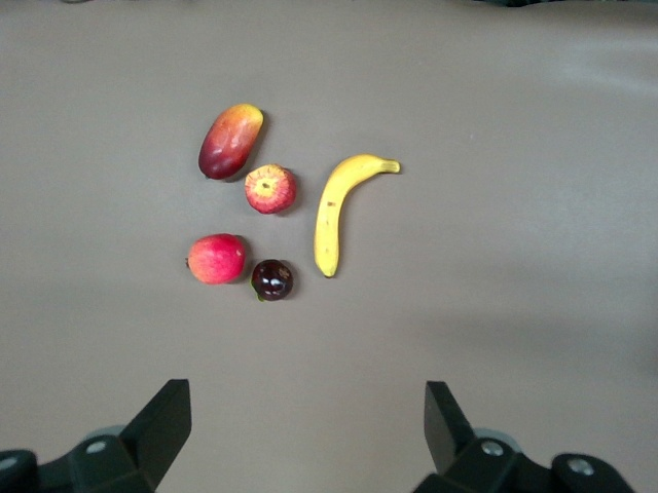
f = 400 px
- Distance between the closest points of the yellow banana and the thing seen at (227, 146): 12.0 cm
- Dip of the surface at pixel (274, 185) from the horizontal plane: 5 degrees
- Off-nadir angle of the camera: 8 degrees
